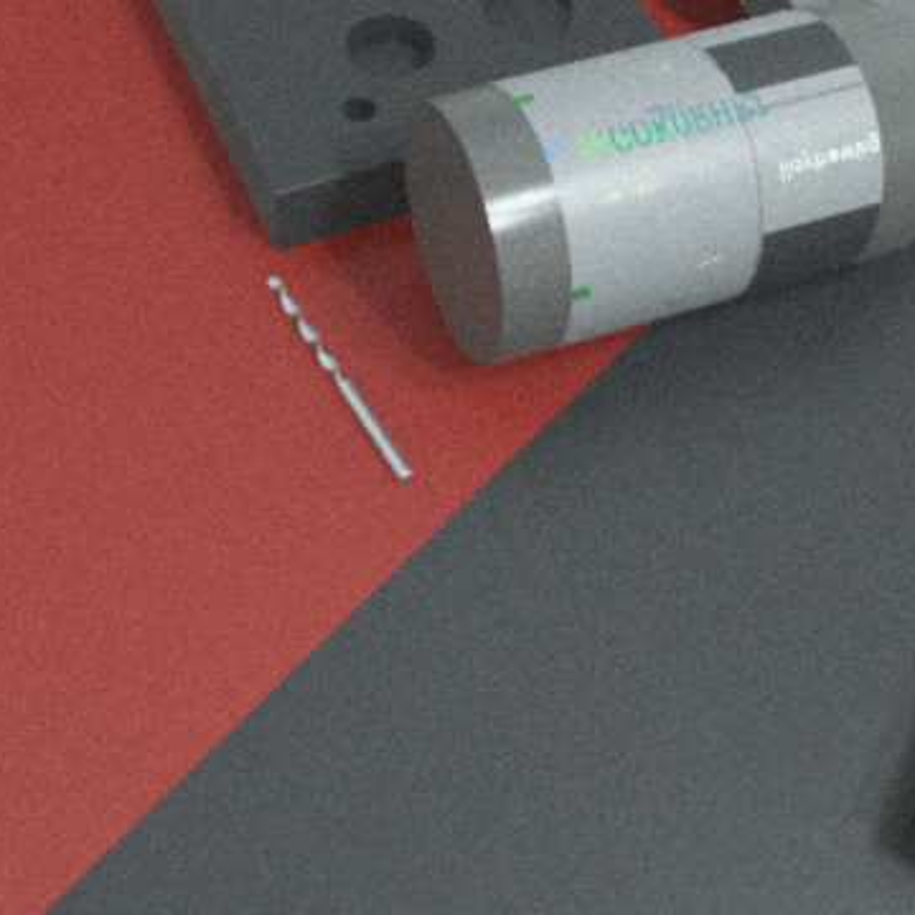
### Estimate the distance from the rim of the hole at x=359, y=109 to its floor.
About 0.6cm

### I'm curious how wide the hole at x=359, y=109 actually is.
About 0.8cm

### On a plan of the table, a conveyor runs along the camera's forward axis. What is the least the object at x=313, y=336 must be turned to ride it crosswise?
About 59°

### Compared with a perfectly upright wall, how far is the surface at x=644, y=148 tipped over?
About 64°

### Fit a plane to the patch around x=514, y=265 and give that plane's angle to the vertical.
About 32°

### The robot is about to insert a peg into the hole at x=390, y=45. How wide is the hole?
About 2.2cm

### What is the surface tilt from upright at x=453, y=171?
About 0°

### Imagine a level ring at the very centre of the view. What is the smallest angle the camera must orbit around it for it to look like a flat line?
About 56°

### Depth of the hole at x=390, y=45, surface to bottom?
About 0.9cm

